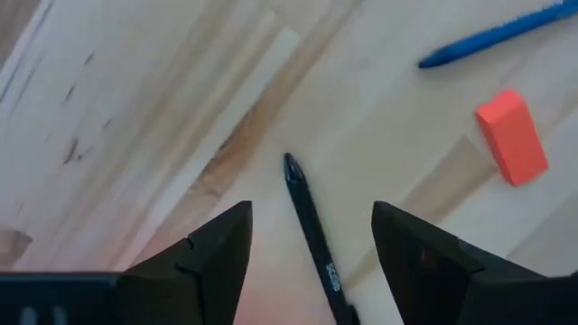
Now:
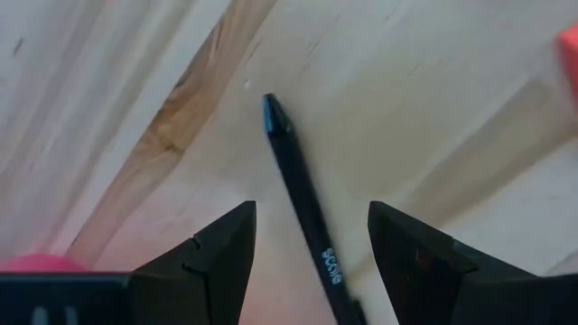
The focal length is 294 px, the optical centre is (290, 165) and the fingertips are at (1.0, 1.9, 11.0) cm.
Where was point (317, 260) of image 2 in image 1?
[321, 271]
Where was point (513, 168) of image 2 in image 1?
[456, 198]
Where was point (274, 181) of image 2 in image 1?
[290, 216]
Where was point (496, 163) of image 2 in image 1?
[444, 195]
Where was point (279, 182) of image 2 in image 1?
[294, 217]
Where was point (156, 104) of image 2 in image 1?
[204, 161]
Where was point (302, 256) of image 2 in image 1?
[310, 270]
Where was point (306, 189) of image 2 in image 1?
[314, 220]
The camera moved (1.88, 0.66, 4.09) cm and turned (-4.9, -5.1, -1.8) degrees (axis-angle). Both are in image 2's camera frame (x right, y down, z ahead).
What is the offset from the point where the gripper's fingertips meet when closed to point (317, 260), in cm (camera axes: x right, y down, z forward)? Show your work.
Match in image 1: (321, 271)
Lens distortion: small
Corrected for the turn = (321, 271) rotated by (4.9, 5.1, 1.8) degrees = (344, 246)
Disparity in x = 344 - 317 = 27 px
Pixels from centre = 344 - 290 = 54 px
Depth = (focal length * move right - pixels from centre * move ahead) / disparity = (294 * 1.88 - 54 * 4.09) / 27 = (552.72 - 220.86) / 27 = 331.86 / 27 = 12.3 cm
Right of the camera = (x - centre x) * depth / focal length = (317 - 290) * 12.3 / 294 = 1.1 cm
Down from the camera = (y - centre y) * depth / focal length = (260 - 165) * 12.3 / 294 = 4.0 cm
From the fingertips = (right, down, depth) - fingertips = (1.1, 4.0, 12.3) - (1.0, 1.9, 11.0) = (0.1, 2.1, 1.3) cm
Between the fingers? no
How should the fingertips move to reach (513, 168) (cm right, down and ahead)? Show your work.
Match in image 1: (456, 198)
Lens distortion: small, but the parallax is too slight for a reliable depth
Estimated depth: about 11.7 cm
Right of the camera = (x - centre x) * depth / focal length = (513 - 290) * 11.7 / 294 = 8.9 cm
Down from the camera = (y - centre y) * depth / focal length = (168 - 165) * 11.7 / 294 = 0.1 cm
From the fingertips = (right, down, depth) - fingertips = (8.9, 0.1, 11.7) - (1.0, 1.9, 11.0) = (7.9, -1.8, 0.7) cm
Between the fingers? no
